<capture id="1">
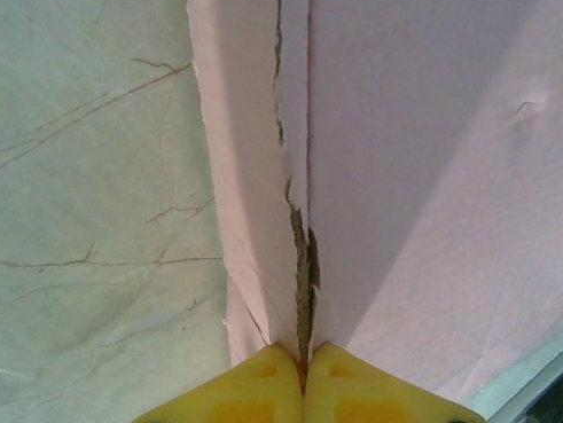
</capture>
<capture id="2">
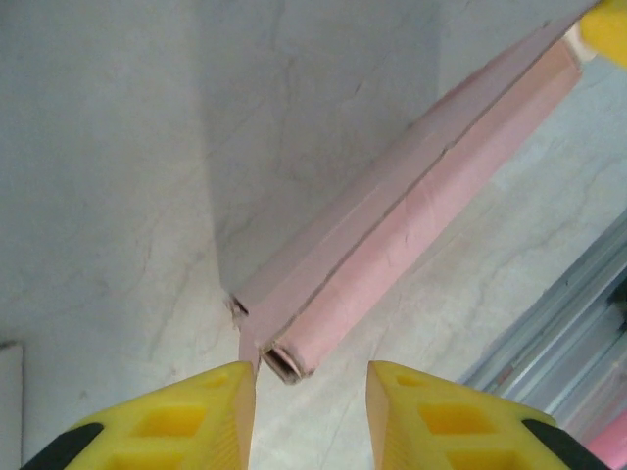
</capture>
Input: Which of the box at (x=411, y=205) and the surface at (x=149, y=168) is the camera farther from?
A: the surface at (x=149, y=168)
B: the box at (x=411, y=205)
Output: A
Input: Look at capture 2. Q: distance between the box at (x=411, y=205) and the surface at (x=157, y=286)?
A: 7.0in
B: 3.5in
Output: A
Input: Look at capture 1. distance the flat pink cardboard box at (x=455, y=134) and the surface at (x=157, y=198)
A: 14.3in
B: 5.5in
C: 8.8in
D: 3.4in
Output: D
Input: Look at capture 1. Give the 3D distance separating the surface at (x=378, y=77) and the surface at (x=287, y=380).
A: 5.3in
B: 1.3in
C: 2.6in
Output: C
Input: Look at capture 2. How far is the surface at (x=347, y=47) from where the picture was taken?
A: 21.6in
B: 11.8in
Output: B
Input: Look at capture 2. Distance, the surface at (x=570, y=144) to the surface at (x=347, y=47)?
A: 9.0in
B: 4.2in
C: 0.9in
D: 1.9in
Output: A
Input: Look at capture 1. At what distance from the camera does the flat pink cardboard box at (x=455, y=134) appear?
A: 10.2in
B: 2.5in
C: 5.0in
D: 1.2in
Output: C
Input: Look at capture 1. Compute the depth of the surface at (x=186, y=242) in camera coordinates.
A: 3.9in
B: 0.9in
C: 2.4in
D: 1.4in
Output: A
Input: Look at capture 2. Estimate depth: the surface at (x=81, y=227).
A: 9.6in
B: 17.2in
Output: A
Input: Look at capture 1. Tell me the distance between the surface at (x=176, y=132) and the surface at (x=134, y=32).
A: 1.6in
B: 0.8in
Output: B
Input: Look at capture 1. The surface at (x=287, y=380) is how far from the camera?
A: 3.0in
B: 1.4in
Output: A
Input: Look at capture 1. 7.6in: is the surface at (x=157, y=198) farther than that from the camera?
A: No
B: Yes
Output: A
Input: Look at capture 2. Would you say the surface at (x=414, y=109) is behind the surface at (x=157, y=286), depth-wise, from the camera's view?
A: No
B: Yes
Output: B
